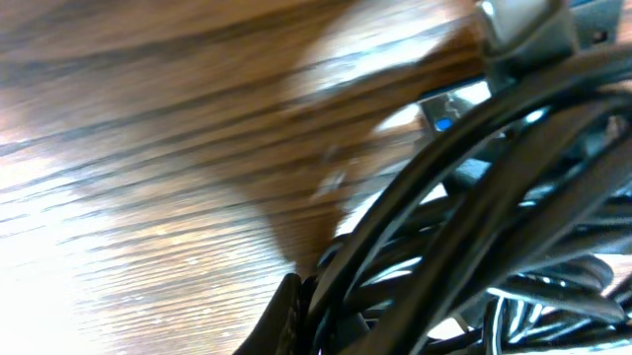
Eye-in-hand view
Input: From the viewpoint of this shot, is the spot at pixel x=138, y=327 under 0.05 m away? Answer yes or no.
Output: no
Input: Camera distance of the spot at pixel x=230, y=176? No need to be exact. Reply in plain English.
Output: Estimated at 0.07 m.
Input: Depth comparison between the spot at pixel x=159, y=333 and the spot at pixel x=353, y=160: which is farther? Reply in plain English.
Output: The spot at pixel x=159, y=333 sits farther back.
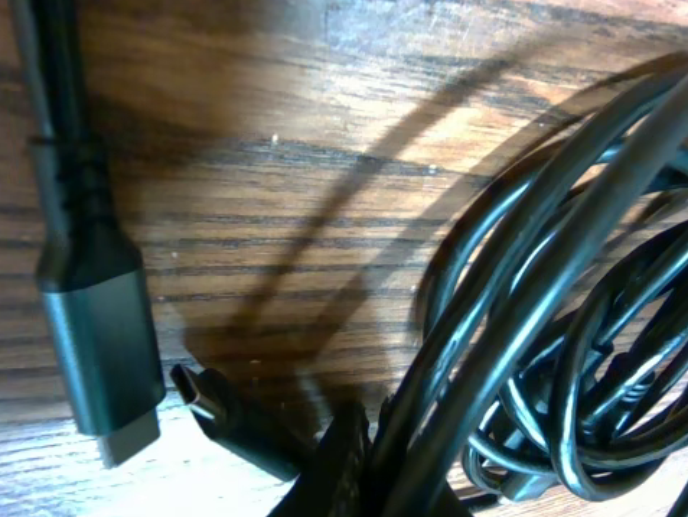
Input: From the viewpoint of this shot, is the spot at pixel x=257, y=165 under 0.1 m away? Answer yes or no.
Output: yes
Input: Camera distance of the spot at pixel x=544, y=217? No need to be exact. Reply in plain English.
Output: Estimated at 0.06 m.
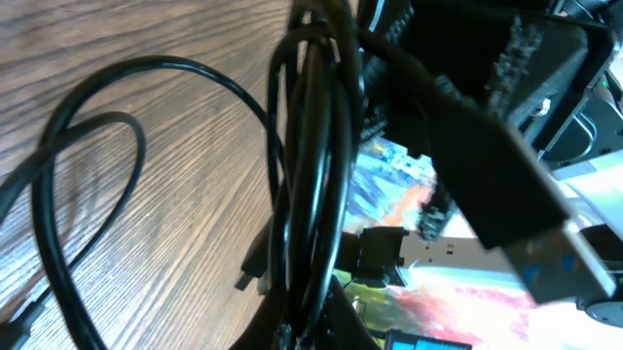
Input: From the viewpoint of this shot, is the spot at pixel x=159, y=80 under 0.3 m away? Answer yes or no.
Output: yes
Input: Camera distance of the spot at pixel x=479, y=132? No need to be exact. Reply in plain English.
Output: Estimated at 0.08 m.
